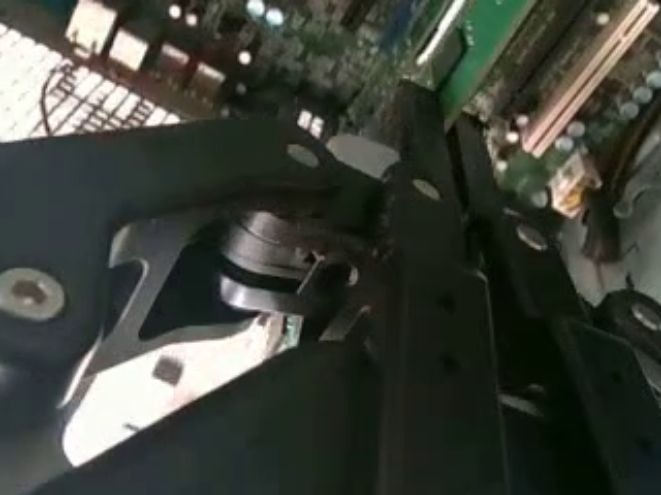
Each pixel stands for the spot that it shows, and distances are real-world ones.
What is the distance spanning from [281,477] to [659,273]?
0.271 meters

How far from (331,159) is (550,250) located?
38mm

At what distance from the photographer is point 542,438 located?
9.2 centimetres

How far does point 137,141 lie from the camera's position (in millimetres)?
101

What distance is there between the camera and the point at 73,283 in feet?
0.260

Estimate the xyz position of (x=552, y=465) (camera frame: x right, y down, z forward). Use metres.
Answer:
(0.024, 0.023, 0.088)

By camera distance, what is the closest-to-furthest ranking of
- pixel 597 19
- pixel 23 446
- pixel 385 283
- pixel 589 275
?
pixel 23 446
pixel 385 283
pixel 597 19
pixel 589 275

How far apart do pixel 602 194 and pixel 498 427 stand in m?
0.294

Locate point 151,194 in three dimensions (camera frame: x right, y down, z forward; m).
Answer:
(-0.020, -0.006, 0.094)

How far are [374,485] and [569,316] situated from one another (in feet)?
0.177

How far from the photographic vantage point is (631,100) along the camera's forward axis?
36.2 cm

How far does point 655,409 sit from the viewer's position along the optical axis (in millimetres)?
91

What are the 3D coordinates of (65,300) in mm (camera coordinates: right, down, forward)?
(-24, 5, 77)

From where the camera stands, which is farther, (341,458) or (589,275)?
(589,275)

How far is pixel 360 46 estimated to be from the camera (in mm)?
369

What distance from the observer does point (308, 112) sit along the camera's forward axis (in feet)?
1.239

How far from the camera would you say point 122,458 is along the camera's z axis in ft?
0.226

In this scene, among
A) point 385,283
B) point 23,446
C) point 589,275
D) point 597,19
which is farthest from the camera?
point 589,275

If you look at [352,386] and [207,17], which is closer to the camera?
[352,386]

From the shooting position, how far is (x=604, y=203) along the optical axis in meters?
0.349

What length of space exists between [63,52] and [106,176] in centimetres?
28.5
